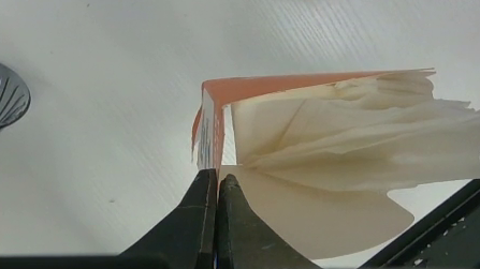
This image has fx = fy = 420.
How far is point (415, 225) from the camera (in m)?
0.444
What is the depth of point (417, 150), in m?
0.175
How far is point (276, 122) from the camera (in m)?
0.163
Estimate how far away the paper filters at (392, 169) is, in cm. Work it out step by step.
Real span ≈ 6.1 cm
Edge pixels: (376, 76), (403, 228)
Span in the image = √((403 - 376)² + (228 - 76)²) = 154 px
Depth = focal length × real span / span in the image = 420 × 6.1 / 154 = 16.6 cm
